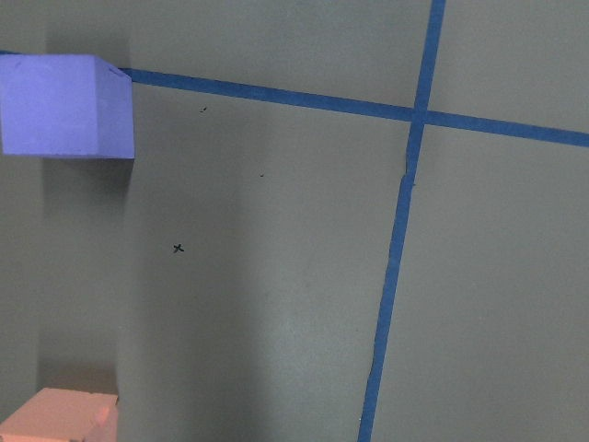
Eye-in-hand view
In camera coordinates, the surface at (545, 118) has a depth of 31.5 cm.
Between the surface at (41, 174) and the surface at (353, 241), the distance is 24.0 cm.
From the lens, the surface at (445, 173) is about 31.9 cm away.
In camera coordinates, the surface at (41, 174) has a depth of 31.8 cm.
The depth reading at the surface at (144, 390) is 33.6 cm.
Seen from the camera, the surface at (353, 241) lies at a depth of 32.4 cm.
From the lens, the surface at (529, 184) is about 32.0 cm away.
